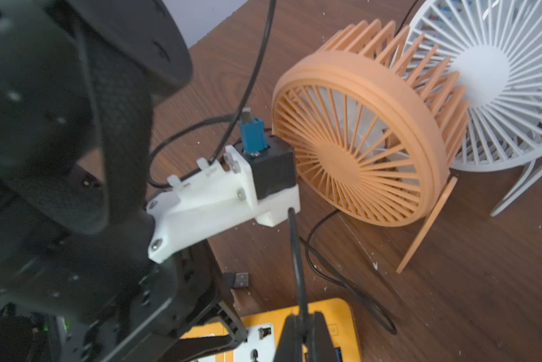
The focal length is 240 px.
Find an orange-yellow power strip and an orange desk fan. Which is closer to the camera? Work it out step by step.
Orange-yellow power strip: at (335, 309), depth ≈ 18.1 cm
Orange desk fan: at (390, 177), depth ≈ 15.0 cm
Depths: 15.0 < 18.1
Closer to the camera: orange desk fan
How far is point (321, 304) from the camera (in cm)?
18.3
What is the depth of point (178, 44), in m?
0.096
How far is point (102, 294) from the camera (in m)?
0.114
